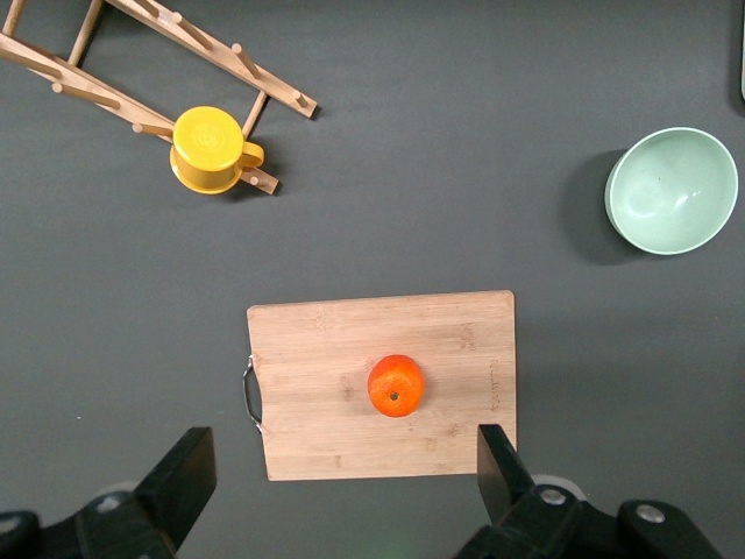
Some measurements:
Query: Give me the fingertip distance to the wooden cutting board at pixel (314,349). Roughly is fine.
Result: 16 inches
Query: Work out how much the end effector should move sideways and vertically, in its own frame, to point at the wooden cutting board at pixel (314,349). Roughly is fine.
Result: left by 3 inches; down by 2 inches
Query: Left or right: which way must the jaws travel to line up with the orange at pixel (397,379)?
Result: right
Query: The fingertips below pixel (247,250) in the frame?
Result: yes
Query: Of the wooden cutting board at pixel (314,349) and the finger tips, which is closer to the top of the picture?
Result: the wooden cutting board at pixel (314,349)
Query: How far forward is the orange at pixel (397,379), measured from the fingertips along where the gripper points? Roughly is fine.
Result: 14 inches
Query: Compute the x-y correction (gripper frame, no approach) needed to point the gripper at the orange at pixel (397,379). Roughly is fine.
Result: right by 1 inch; down by 3 inches
